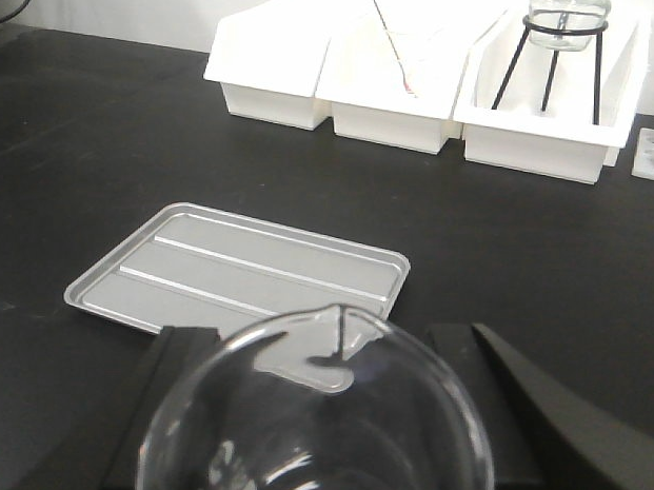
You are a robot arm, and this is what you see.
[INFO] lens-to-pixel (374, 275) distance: 16.1 in.
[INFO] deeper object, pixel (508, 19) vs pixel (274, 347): Pixel (508, 19).
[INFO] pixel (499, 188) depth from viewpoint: 20.5 in.
